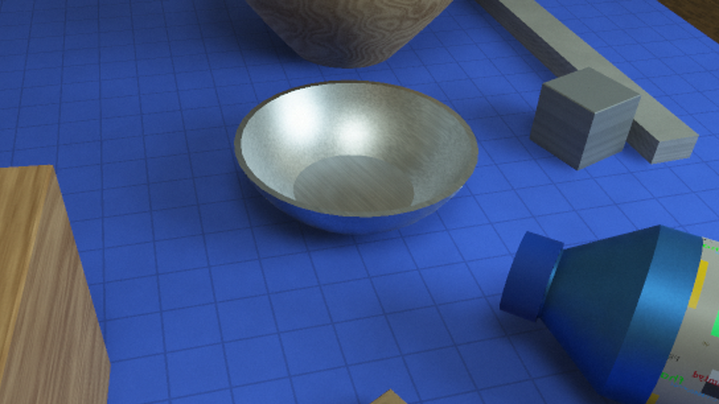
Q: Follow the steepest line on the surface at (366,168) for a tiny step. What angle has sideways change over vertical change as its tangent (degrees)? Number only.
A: 90
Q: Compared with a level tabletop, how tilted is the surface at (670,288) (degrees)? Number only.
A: 29
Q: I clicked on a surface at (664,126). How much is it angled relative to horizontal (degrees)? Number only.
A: 0
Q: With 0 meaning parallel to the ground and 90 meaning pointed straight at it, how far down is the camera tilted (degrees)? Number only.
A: 38
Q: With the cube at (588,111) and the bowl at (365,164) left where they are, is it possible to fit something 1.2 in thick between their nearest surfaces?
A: Yes.
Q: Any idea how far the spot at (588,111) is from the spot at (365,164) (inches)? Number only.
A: 4.3
